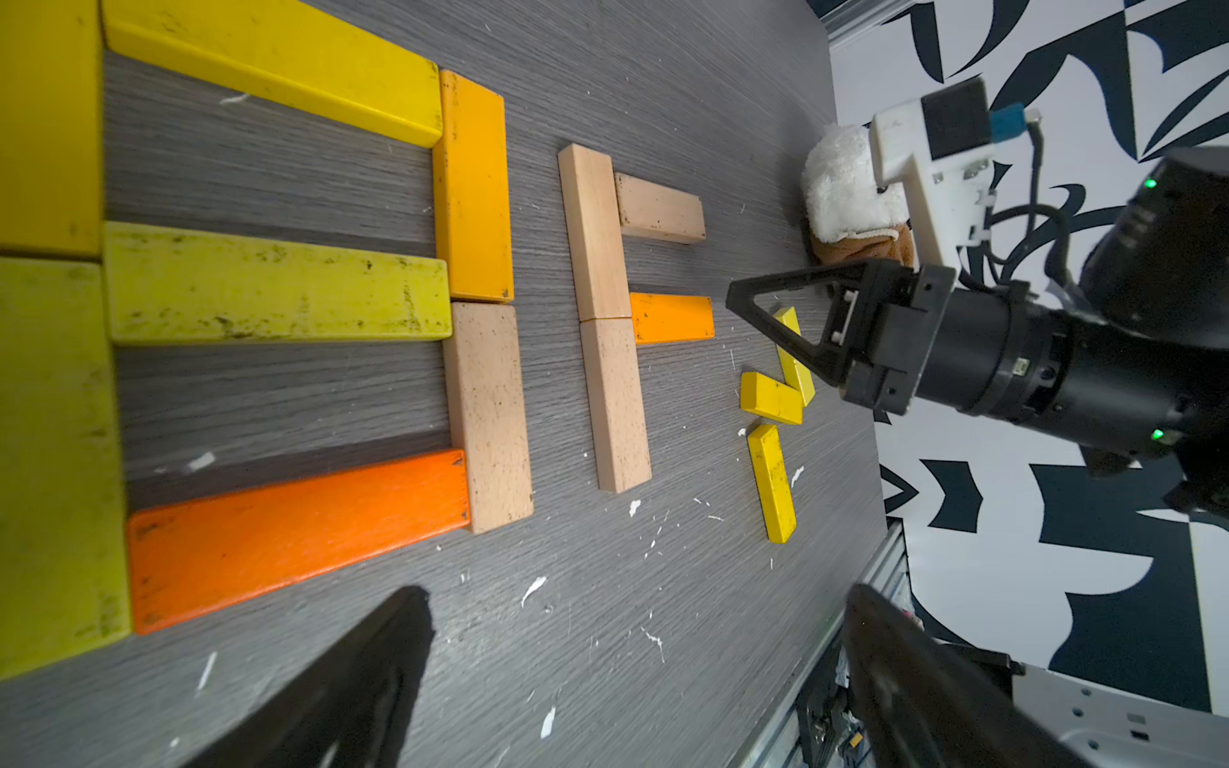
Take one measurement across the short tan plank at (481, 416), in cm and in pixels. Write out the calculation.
Actual size ≈ 3.2 cm
Opposite edges: (449, 419), (525, 412)
Size in the image = √((525 - 449)² + (419 - 412)²) = 76 px
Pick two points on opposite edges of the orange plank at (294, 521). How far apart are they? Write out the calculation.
Actual size ≈ 2.8 cm
Opposite edges: (287, 483), (306, 578)
Size in the image = √((306 - 287)² + (578 - 483)²) = 97 px
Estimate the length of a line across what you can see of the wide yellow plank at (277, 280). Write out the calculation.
Actual size ≈ 2.9 cm
Opposite edges: (277, 241), (277, 339)
Size in the image = 339 - 241 = 98 px
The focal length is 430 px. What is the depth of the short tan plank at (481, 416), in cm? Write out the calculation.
Distance = focal length · actual size / size in the image = 430 · 3.2 / 76 = 18.1 cm
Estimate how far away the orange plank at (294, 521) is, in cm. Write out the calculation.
Distance = focal length · actual size / size in the image = 430 · 2.8 / 97 = 12.4 cm
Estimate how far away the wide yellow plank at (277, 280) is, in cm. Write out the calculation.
Distance = focal length · actual size / size in the image = 430 · 2.9 / 98 = 12.7 cm
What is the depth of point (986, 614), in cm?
62.3
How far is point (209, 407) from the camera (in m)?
0.131
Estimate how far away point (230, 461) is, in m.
0.134
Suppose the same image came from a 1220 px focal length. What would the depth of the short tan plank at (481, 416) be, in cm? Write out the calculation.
Distance = focal length · actual size / size in the image = 1220 · 3.2 / 76 = 51.4 cm
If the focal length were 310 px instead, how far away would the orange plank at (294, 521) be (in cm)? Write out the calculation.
Distance = focal length · actual size / size in the image = 310 · 2.8 / 97 = 8.9 cm
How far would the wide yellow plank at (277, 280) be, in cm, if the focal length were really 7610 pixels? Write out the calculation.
Distance = focal length · actual size / size in the image = 7610 · 2.9 / 98 = 225.2 cm
